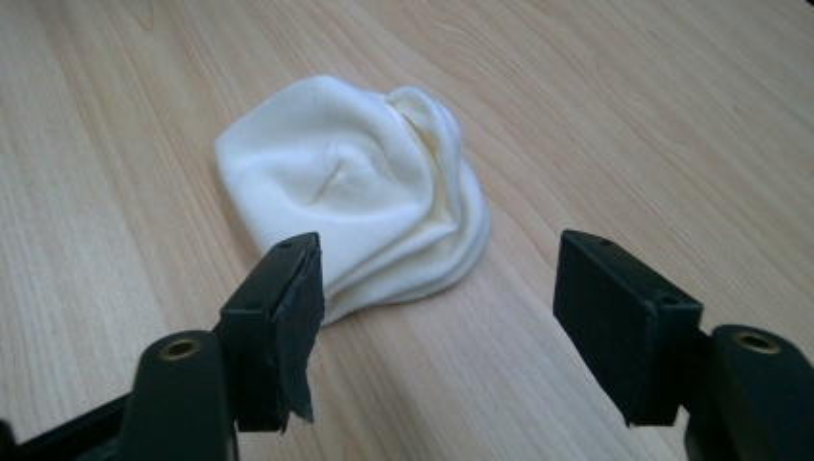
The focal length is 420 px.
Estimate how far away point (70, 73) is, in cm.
19.0
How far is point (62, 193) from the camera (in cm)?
16.3
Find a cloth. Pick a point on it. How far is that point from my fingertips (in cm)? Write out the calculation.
Where the fingertips would meet: pixel (439, 254), depth ≈ 11.2 cm
Cloth: pixel (342, 166), depth ≈ 15.6 cm
Forward = object depth - fingertip depth = 15.6 - 11.2 = 4.4 cm
Right of the fingertips ≈ -3.2 cm
Down from the fingertips ≈ -3.0 cm
Straight-line distance = √(forward² + right² + down²) = √(4.4² + (-3.2)² + (-3.0)²) = 6.2 cm
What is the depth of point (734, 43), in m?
0.298
